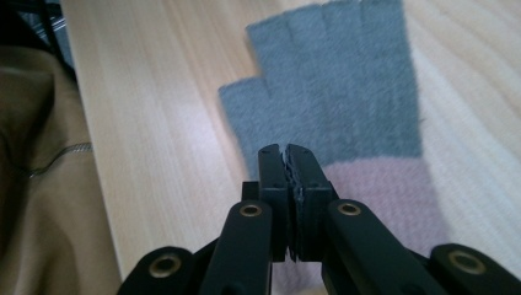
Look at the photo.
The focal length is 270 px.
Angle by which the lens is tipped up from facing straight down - 20°
